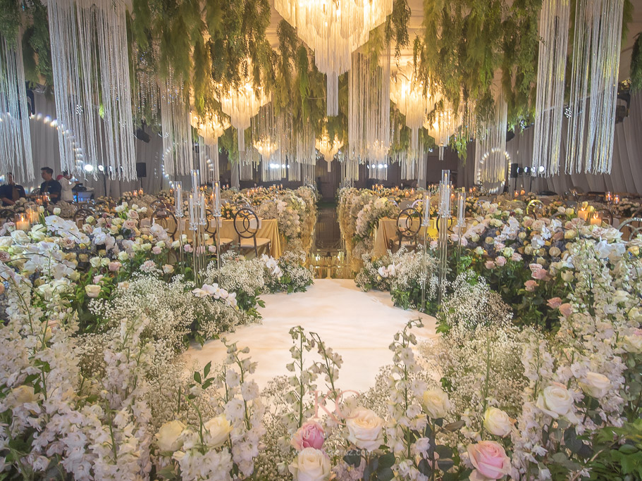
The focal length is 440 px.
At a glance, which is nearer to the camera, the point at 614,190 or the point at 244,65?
the point at 244,65

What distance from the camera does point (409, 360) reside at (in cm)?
83

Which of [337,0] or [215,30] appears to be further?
[215,30]

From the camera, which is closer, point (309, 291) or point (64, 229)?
point (64, 229)

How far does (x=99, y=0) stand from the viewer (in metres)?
2.45

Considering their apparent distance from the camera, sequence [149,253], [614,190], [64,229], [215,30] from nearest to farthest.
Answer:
[64,229] < [149,253] < [215,30] < [614,190]

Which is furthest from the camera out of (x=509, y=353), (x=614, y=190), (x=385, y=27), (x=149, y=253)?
(x=614, y=190)

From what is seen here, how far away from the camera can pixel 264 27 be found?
4.20 metres

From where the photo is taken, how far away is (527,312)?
2541 millimetres

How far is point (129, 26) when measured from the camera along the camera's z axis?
12.4 feet

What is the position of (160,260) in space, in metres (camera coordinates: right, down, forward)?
(-1.07, 0.14, 2.94)

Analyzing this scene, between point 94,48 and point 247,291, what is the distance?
67.2 inches

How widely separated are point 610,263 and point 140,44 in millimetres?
3466

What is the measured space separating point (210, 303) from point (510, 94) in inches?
141

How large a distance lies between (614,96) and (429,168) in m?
17.7

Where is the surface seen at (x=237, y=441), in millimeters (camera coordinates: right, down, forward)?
(-158, 378, 829)

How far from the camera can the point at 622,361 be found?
1.10 meters

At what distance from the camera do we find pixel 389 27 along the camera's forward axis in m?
4.30

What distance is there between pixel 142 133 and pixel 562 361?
1328 cm

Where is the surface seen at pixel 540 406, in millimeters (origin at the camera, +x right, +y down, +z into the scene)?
(389, 294, 764)

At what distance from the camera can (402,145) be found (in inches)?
342

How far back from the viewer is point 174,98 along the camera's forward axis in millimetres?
4478

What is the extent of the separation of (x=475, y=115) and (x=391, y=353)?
3330 millimetres
